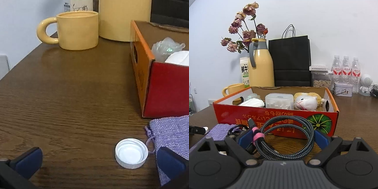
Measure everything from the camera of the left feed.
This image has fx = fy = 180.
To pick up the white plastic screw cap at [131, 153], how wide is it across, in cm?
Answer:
The real width of the white plastic screw cap at [131, 153] is roughly 3 cm.
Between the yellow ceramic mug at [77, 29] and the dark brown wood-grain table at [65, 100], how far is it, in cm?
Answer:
In the real scene, the dark brown wood-grain table at [65, 100] and the yellow ceramic mug at [77, 29] are separated by 19 cm, point to point.
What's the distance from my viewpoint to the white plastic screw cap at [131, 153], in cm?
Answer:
Seen from the camera, the white plastic screw cap at [131, 153] lies at a depth of 16 cm.
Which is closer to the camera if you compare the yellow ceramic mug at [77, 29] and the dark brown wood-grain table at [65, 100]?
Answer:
The nearer to the camera, of the yellow ceramic mug at [77, 29] and the dark brown wood-grain table at [65, 100], is the dark brown wood-grain table.
